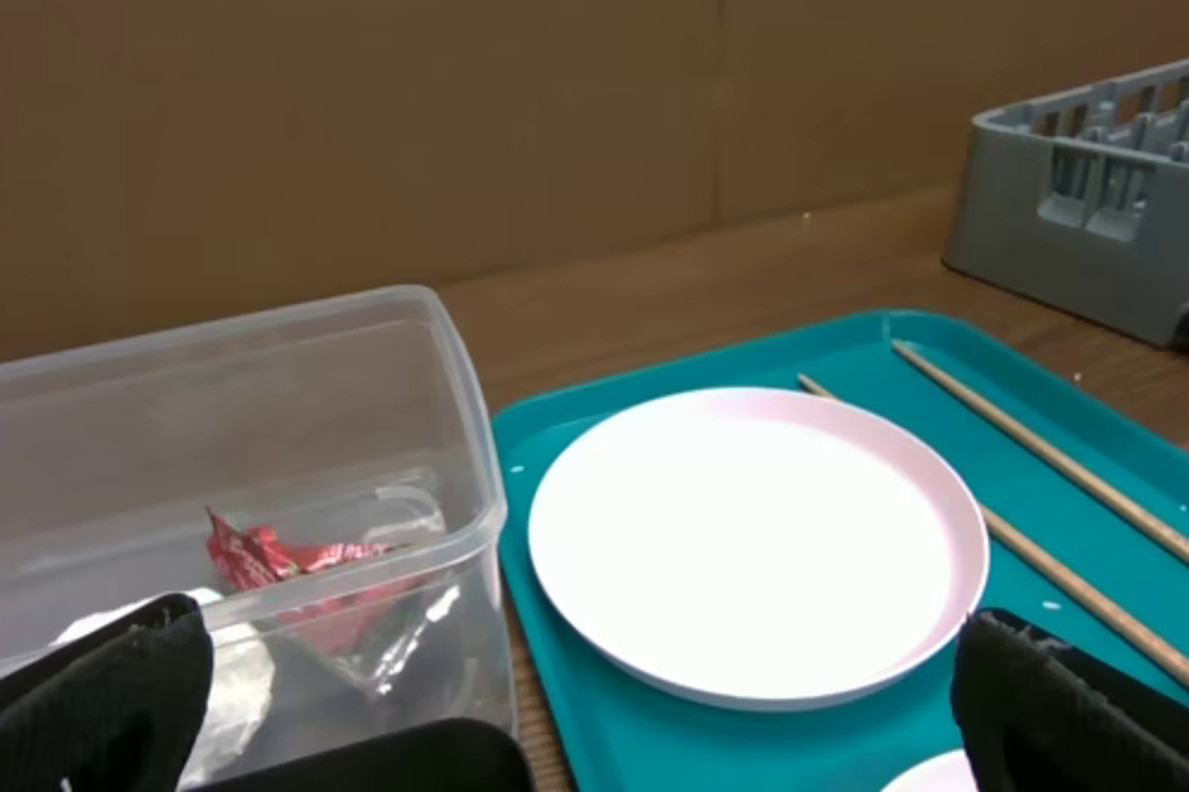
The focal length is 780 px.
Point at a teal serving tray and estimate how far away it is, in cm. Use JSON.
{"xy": [649, 742], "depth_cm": 26.7}
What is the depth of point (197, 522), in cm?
37.5
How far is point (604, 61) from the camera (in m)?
0.574
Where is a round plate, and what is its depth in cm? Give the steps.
Location: (761, 537)
Edges: (532, 549), (986, 549)
Size in the image = 986 - 532 = 454 px
Real size ≈ 18.1 cm
Distance = focal length · real size / size in the image = 780 · 18.1 / 454 = 31.1 cm
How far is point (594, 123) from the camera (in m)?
0.593
